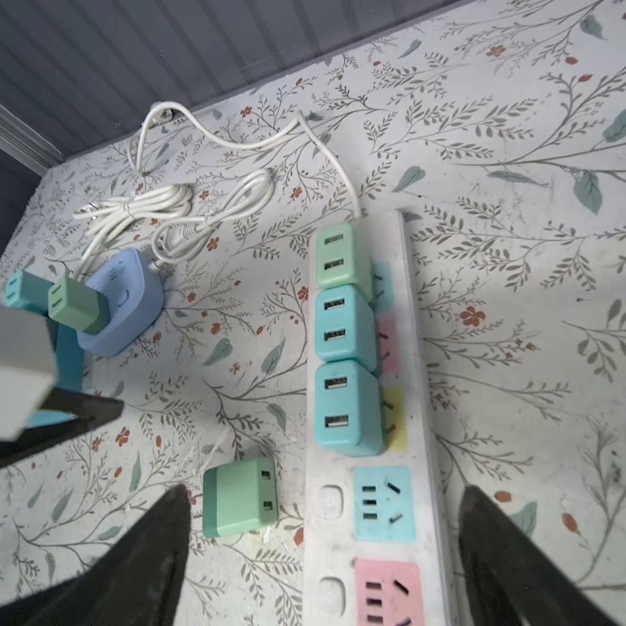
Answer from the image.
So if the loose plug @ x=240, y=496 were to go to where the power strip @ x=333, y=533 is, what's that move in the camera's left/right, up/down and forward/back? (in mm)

60 mm to the right / 3 mm down / 34 mm back

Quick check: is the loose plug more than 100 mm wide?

no

